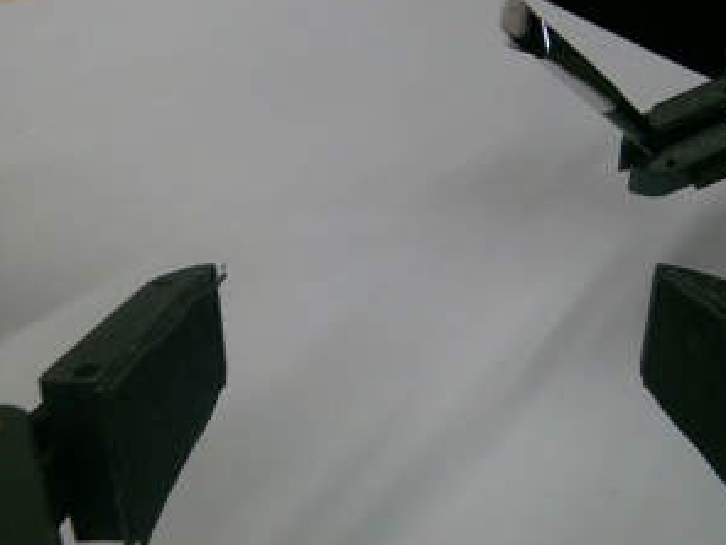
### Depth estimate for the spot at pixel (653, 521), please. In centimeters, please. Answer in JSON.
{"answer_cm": 18.5}

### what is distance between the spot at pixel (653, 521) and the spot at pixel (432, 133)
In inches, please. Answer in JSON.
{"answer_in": 8.7}

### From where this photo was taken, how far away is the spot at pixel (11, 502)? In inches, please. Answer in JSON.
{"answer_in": 2.0}

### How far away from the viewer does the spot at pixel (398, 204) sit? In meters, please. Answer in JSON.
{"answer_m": 0.270}

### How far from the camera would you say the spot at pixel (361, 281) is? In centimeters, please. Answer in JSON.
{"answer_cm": 23.5}

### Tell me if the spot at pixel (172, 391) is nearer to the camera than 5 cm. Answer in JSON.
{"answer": false}

